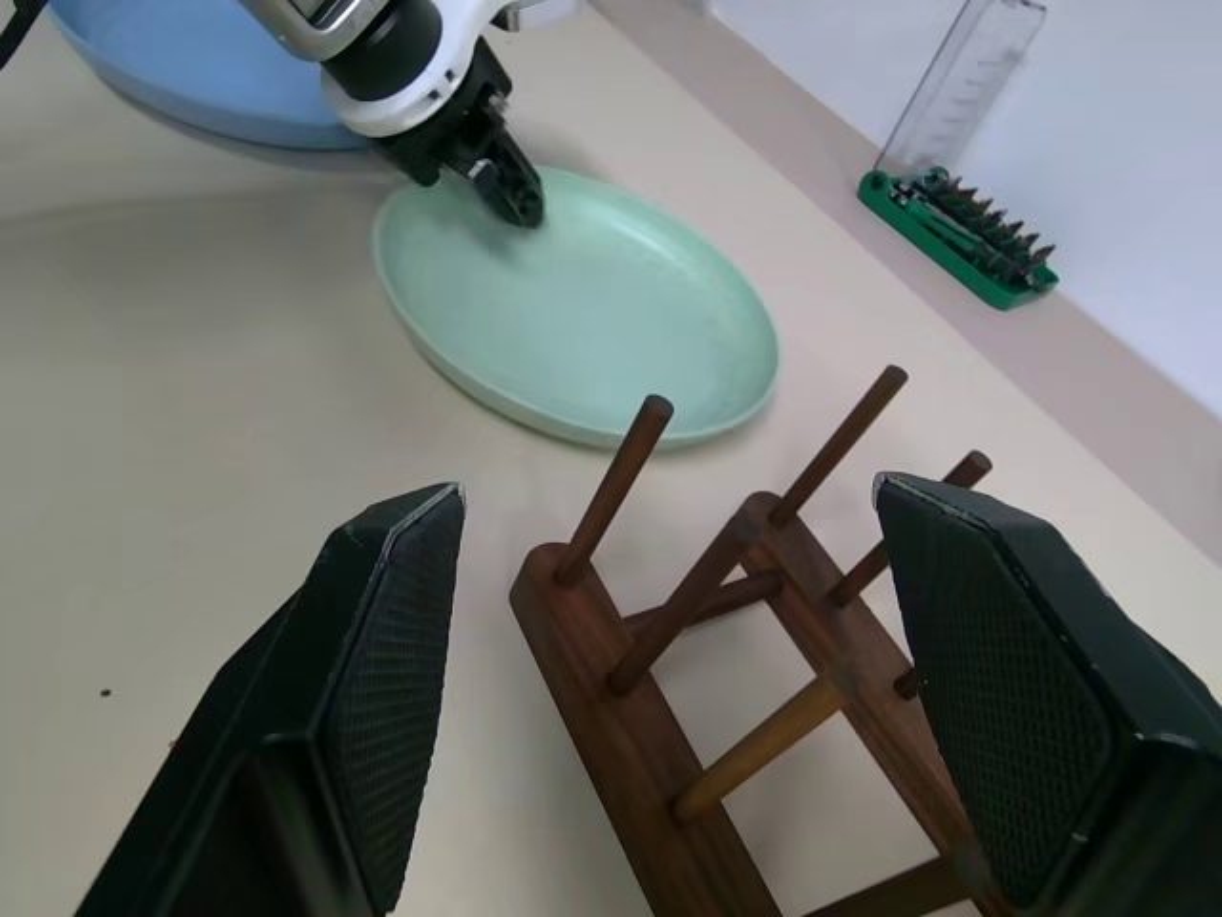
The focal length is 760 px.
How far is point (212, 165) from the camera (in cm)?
33.5
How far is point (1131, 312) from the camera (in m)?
0.584
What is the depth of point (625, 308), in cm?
37.3
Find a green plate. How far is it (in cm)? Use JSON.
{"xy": [575, 316], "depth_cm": 35.5}
